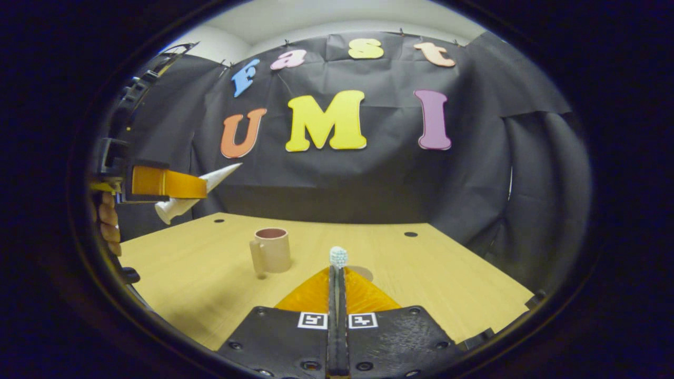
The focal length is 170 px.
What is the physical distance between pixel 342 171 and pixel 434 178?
1.276ft

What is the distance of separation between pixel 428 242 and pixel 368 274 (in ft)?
0.92

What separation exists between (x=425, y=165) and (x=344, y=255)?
0.61 metres

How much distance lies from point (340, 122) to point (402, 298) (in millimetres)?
710

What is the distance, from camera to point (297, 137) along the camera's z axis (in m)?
0.70

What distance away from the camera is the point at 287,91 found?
69.8 cm

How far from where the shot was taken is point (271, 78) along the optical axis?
709 millimetres

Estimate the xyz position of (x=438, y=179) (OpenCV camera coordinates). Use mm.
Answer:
(412, -75, 632)

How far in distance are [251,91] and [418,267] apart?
123.5 cm

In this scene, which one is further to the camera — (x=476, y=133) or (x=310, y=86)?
(x=310, y=86)

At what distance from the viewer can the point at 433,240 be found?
500 millimetres

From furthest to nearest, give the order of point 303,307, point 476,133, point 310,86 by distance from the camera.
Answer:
1. point 310,86
2. point 476,133
3. point 303,307

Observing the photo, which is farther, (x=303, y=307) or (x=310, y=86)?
(x=310, y=86)

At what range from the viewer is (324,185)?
70.2 centimetres

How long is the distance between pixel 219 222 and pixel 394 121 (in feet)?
2.94

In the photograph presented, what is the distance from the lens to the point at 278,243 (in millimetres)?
313

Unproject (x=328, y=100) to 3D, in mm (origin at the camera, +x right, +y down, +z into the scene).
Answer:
(-52, -488, 663)

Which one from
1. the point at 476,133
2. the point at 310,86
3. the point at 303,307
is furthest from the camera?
the point at 310,86

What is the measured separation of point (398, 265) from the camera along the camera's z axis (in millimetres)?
369

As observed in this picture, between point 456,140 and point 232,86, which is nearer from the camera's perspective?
point 456,140

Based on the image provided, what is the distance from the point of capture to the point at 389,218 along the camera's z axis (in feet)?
2.34

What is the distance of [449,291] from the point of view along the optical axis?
0.23 meters

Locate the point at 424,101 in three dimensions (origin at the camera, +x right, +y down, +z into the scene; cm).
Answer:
(35.5, -44.8, 54.9)
